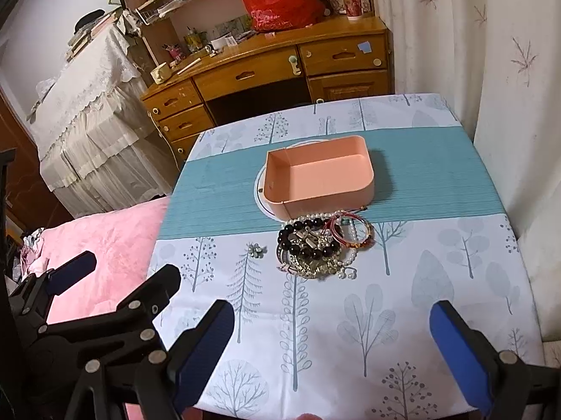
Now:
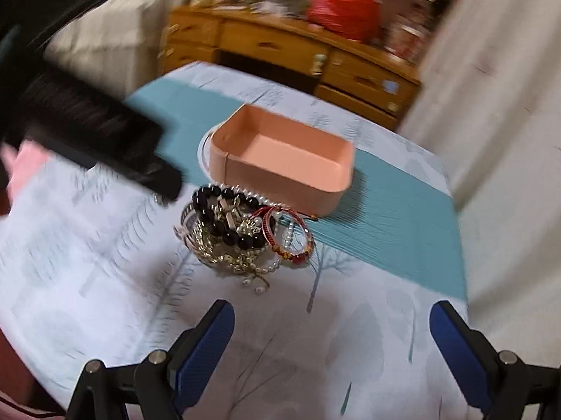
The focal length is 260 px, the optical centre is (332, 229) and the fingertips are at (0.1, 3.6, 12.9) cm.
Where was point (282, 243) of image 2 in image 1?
[351, 238]
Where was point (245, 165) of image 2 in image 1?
[298, 201]
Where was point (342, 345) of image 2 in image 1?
[419, 287]
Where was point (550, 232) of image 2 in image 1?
[537, 139]
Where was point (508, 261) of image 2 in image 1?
[519, 170]
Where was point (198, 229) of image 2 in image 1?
[294, 261]
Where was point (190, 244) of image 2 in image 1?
[294, 271]
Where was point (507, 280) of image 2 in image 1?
[525, 186]
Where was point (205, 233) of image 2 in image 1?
[300, 260]
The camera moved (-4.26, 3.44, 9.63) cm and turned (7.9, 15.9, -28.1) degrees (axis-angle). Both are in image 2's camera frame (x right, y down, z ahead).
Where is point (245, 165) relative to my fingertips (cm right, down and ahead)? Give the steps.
Same point in image 1: (298, 201)
Lens distortion: too large to triangulate
Depth ≈ 26.7 cm
Right of the camera ≈ -9.5 cm
Down from the camera ≈ -7.0 cm
From the fingertips = (right, down, depth) − fingertips = (-9.5, -7.0, 26.7) − (0.1, 3.6, 12.9) = (-9.6, -10.6, 13.8) cm
Between the fingers? no
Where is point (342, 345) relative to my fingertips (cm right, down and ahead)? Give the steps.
Same point in image 1: (419, 287)
Lens distortion: too large to triangulate
Depth ≈ 23.2 cm
Right of the camera ≈ 0.9 cm
Down from the camera ≈ 11.1 cm
From the fingertips = (right, down, depth) − fingertips = (0.9, 11.1, 23.2) − (0.1, 3.6, 12.9) = (0.8, 7.5, 10.3) cm
Between the fingers? no
